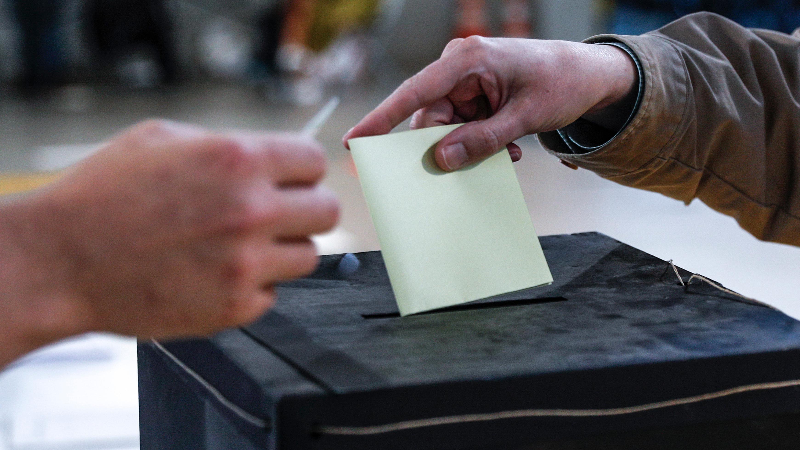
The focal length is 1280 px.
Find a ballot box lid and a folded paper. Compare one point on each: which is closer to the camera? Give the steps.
Ballot box lid: pixel (515, 355), depth ≈ 69.7 cm
Folded paper: pixel (446, 222), depth ≈ 78.5 cm
Comparison: 69.7 < 78.5
Answer: ballot box lid
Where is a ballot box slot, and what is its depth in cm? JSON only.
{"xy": [474, 307], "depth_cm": 80.1}
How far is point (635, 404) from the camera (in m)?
0.690
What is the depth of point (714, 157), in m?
0.959
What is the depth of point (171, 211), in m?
0.611
